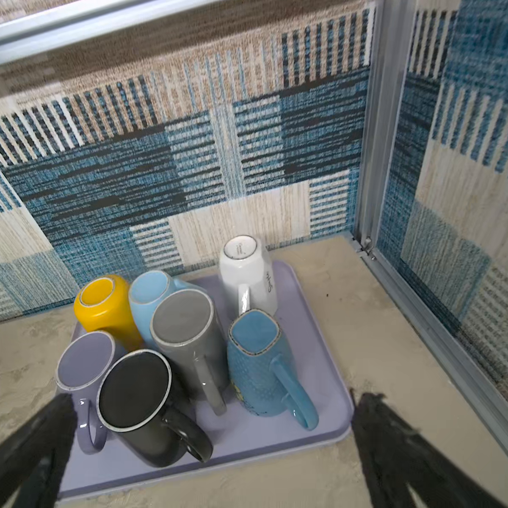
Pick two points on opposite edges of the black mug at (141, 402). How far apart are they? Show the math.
True size: about 12.1 cm
Endpoints: (119, 359), (172, 463)
Size in the image = sqrt((172 - 119)^2 + (463 - 359)^2) = 117 px
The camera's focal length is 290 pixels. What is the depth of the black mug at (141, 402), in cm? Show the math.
Distance from the camera = focal length * true size / size in the image = 290 * 12.1 / 117 = 30.0 cm
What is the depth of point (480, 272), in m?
0.332
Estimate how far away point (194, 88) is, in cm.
39.3
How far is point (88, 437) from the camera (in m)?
0.311
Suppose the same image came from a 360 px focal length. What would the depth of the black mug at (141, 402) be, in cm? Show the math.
Distance from the camera = focal length * true size / size in the image = 360 * 12.1 / 117 = 37.2 cm
